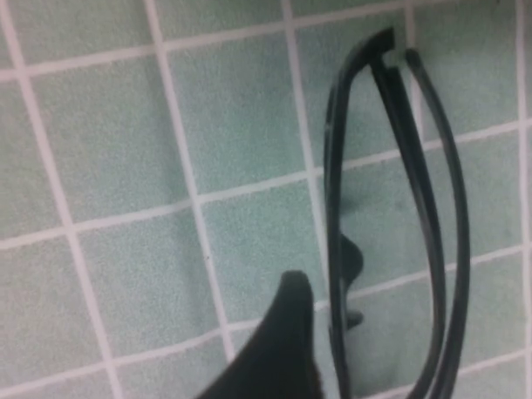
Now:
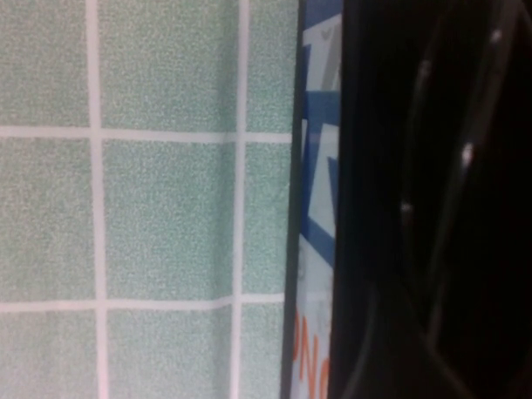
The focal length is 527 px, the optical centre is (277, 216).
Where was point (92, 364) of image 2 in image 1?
out of view
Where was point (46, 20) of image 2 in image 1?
out of view
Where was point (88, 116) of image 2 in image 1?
out of view
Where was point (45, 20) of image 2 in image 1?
out of view
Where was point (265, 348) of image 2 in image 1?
out of view
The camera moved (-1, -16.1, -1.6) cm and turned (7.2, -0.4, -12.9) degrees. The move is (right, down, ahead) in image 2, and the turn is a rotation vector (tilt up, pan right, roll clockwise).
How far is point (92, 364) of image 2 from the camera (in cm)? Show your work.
Match in image 1: out of view, so can't triangulate
Depth by eye ≈ 16.2 cm
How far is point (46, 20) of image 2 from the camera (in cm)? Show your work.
Match in image 1: out of view, so can't triangulate
Depth by eye ≈ 14.1 cm
